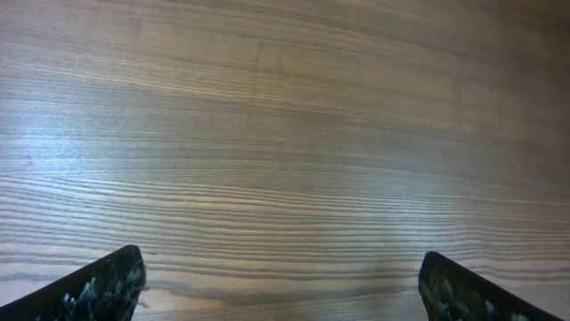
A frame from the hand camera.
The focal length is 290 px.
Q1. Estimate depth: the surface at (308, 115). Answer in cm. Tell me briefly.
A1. From the viewpoint of this photo, the surface at (308, 115) is 43.6 cm away.

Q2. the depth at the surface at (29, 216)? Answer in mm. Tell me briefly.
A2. The surface at (29, 216) sits 318 mm from the camera.

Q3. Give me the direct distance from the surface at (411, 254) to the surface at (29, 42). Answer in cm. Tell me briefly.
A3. Going straight from the surface at (411, 254) to the surface at (29, 42) covers 59.0 cm.

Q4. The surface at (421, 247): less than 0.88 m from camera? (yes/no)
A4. yes

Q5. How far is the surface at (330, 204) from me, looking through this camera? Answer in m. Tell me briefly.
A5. Along the camera's viewing axis, the surface at (330, 204) is 0.422 m out.

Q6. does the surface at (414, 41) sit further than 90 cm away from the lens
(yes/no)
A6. no

